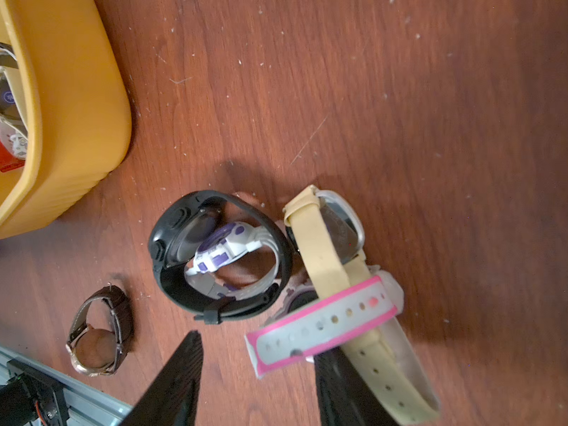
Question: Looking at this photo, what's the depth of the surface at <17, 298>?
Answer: 30.9 cm.

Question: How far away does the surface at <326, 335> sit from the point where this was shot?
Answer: 8.0 cm.

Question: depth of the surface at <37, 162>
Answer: 11.5 cm.

